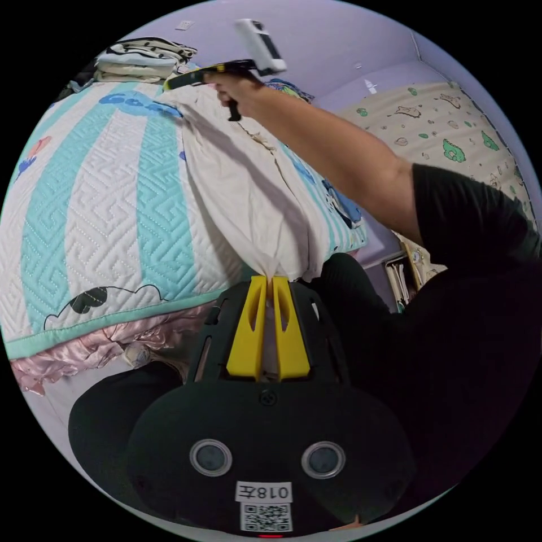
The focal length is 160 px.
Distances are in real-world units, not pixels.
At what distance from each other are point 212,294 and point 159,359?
1.959ft

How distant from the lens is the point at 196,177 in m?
0.23

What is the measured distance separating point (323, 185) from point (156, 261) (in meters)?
1.23

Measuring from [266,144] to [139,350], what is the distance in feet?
3.49

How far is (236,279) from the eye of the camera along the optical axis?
0.905 feet

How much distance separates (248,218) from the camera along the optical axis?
0.31 meters

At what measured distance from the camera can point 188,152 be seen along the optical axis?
0.808 ft

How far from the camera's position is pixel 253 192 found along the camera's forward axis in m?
0.35

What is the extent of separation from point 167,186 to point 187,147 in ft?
0.47

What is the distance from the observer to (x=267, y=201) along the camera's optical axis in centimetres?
37.8

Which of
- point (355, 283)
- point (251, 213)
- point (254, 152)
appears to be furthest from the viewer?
point (355, 283)

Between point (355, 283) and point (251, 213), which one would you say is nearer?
point (251, 213)

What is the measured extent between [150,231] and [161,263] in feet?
0.15

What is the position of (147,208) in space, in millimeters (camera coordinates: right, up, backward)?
(-180, 96, -172)

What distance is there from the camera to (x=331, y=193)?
42.46 inches

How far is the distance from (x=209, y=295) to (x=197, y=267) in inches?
2.01

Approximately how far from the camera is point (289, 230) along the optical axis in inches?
16.69

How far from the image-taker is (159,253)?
7.34 inches

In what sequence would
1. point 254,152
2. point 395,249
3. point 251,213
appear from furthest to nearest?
point 395,249 > point 254,152 > point 251,213

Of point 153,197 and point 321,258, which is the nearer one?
point 153,197

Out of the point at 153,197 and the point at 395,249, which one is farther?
the point at 395,249

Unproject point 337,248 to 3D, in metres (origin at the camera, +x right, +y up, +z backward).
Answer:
(0.341, 0.144, -0.791)

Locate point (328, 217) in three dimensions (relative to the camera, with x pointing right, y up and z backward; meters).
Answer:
(0.279, 0.289, -0.739)
